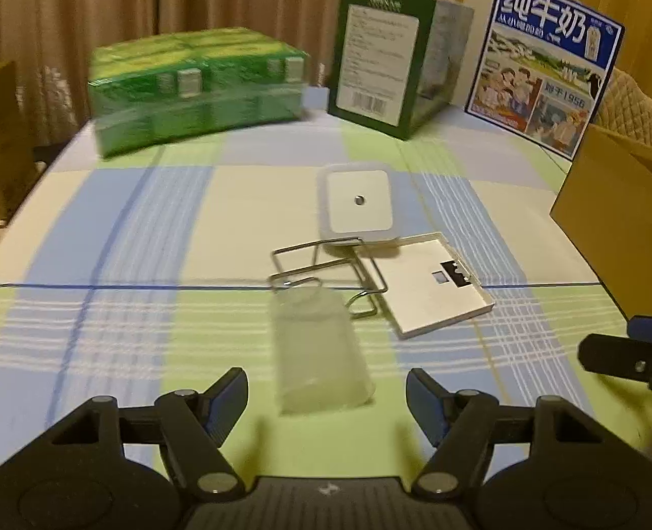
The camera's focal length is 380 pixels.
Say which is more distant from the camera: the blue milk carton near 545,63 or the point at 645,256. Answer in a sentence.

Out of the blue milk carton near 545,63 and the point at 645,256, the one further from the camera is the blue milk carton near 545,63.

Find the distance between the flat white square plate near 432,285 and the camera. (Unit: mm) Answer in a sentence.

The flat white square plate near 432,285 lies at roughly 285 mm from the camera.

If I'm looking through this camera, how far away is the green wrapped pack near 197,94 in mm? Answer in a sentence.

The range from the camera to the green wrapped pack near 197,94 is 377 mm.

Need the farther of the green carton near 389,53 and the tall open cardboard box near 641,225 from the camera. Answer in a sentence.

In this photo, of the green carton near 389,53 and the tall open cardboard box near 641,225, the more distant one is the green carton.

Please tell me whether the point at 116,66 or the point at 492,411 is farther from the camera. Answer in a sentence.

From the camera's viewpoint, the farther of the point at 116,66 and the point at 492,411 is the point at 116,66.

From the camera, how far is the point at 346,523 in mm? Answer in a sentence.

The distance from the camera to the point at 346,523 comes out to 49 mm.

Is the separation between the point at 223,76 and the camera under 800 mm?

yes

